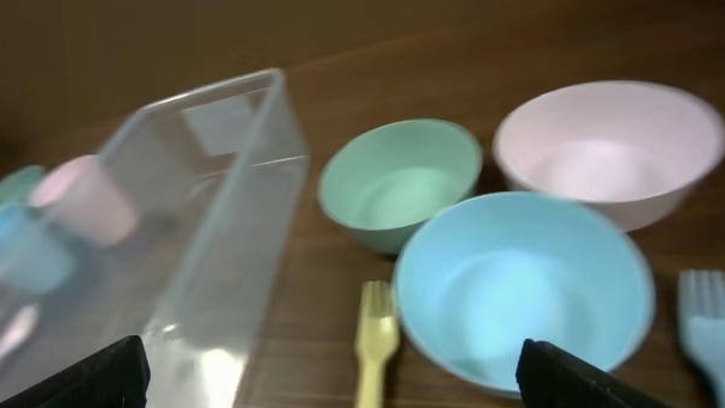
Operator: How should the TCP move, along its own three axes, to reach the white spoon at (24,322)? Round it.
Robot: Move 24cm to the left, 12cm down and 15cm forward.
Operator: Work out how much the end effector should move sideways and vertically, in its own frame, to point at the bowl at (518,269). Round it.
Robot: The in-plane displacement from the gripper axis to the bowl at (518,269) amounts to 11cm to the right and 7cm down.
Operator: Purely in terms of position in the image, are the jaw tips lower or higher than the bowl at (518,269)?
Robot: The jaw tips are lower in the image.
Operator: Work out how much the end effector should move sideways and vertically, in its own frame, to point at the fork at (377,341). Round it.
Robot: In the gripper frame, pointing the fingers straight at the fork at (377,341) calls for a shift of 2cm to the right and 10cm down.
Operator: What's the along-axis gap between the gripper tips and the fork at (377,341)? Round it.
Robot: 12cm ahead.
